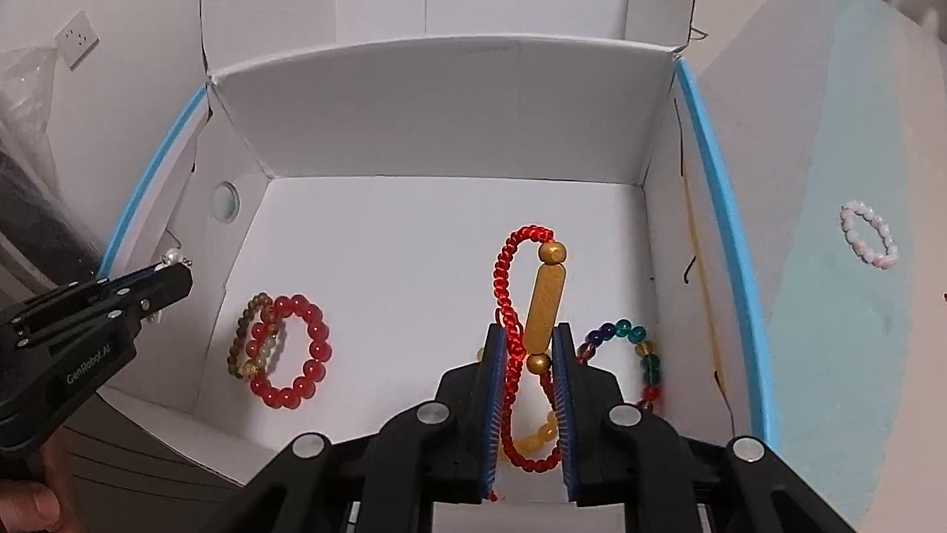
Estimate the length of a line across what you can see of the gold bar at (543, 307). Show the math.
Physical size ≈ 2.8 cm
Opposite edges: (532, 353), (554, 264)
Size in the image = √((554 − 532)² + (353 − 264)²) = 92 px
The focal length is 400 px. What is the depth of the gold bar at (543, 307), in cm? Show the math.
Distance = focal length × physical size ÷ size in the image = 400 × 2.8 ÷ 92 = 12.2 cm
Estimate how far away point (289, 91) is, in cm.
23.6
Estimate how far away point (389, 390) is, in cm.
22.1
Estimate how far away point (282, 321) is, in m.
0.242
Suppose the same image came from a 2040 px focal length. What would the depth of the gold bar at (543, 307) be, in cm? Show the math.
Distance = focal length × physical size ÷ size in the image = 2040 × 2.8 ÷ 92 = 62.1 cm
